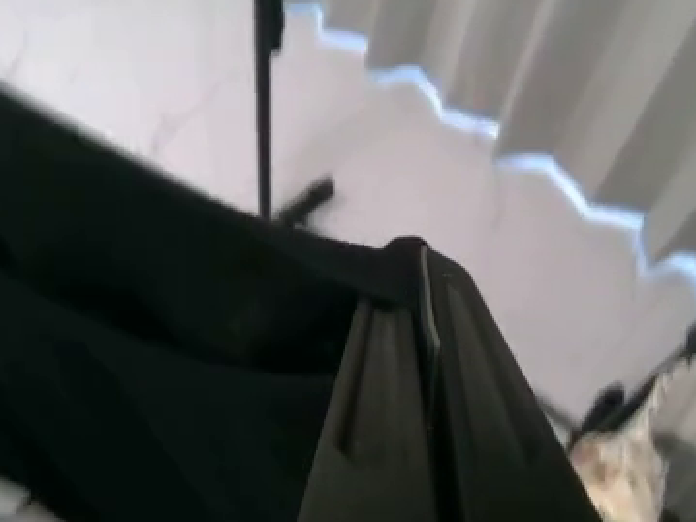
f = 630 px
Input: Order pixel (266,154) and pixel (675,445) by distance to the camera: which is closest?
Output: pixel (675,445)
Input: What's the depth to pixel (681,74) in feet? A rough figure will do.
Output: 4
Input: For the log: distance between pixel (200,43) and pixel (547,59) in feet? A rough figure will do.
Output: 3
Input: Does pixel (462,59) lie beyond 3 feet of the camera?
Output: yes
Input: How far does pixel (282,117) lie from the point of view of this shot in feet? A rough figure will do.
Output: 5
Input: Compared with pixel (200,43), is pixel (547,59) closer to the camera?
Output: yes
